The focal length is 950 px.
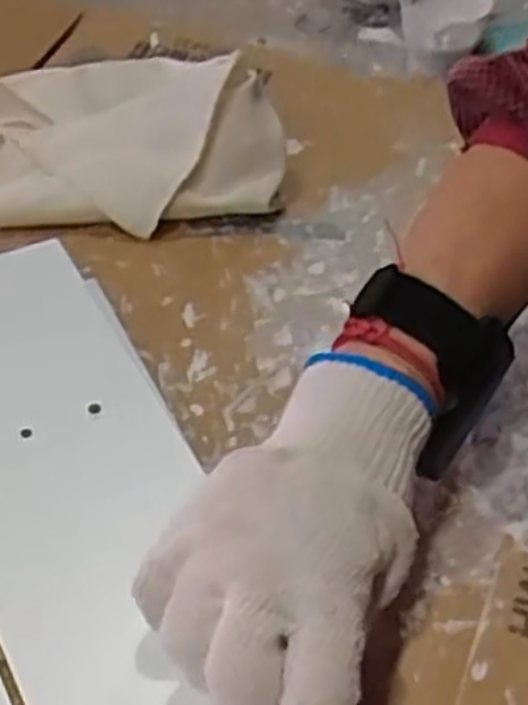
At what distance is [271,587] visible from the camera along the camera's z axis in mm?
302

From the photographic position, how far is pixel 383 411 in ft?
1.136

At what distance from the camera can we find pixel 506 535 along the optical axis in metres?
0.415

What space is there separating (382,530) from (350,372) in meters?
0.066

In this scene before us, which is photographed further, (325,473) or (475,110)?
(475,110)

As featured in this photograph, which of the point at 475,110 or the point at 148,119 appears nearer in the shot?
the point at 475,110

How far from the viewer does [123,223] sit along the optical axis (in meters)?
0.555

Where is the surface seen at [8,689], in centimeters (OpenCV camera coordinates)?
(-9.3, 12.3, 34.4)

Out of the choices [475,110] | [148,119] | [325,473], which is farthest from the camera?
[148,119]

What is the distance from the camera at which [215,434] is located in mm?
458

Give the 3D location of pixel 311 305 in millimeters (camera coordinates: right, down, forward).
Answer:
(26, -24, 517)

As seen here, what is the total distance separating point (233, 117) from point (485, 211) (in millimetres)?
204

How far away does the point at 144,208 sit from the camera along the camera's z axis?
550 millimetres

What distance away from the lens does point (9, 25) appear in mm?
727

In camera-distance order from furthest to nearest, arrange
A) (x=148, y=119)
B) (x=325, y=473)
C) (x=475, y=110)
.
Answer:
(x=148, y=119), (x=475, y=110), (x=325, y=473)

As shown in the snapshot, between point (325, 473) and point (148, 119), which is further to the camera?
point (148, 119)

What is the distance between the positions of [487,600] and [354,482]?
112mm

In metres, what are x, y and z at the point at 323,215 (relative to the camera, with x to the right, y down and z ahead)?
(0.036, -0.079, 0.572)

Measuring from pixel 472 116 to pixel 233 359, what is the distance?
0.167 meters

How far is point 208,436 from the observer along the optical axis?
45.6 cm

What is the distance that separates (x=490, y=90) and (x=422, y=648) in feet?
0.733

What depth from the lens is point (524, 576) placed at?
0.400 m

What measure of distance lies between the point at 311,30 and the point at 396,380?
0.462 meters
